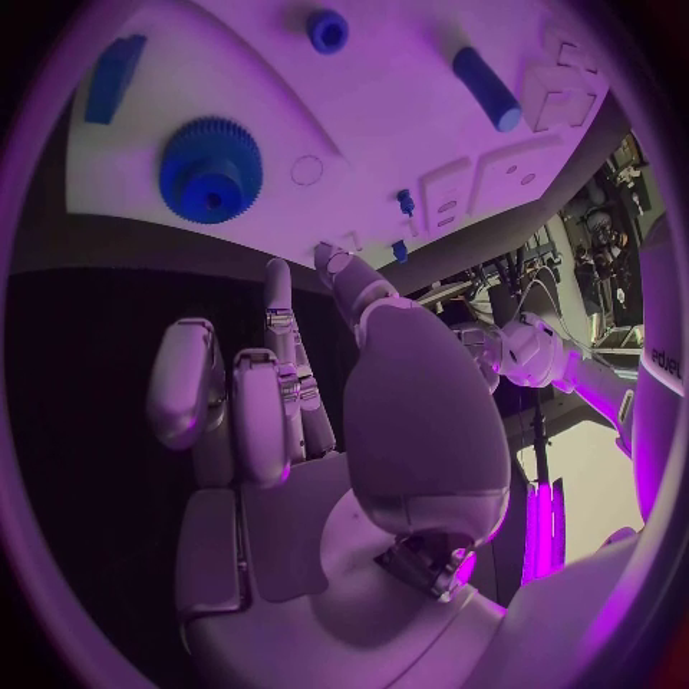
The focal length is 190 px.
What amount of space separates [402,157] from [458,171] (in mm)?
62

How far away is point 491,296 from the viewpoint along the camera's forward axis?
3.733 feet

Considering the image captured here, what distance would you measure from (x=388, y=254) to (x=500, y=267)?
677mm

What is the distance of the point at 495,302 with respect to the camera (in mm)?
1103

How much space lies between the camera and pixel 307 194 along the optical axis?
0.439ft

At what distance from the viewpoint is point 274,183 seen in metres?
0.112

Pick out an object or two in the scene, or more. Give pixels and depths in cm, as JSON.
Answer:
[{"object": "gear", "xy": [213, 170], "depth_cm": 6.8}]

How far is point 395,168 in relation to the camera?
130 millimetres

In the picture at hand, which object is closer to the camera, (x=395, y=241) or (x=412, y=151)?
(x=412, y=151)

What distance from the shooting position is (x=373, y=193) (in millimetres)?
154

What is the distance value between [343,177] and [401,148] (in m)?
0.047

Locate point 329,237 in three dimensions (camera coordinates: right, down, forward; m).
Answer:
(-0.011, -0.095, 0.203)

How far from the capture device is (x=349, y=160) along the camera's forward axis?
0.113m

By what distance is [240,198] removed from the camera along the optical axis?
0.296ft

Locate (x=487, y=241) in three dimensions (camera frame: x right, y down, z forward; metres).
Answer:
(0.342, -0.191, 0.348)

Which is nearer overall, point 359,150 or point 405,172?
point 359,150

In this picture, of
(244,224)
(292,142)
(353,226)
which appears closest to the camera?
(292,142)

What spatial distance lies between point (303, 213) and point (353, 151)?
0.208 feet
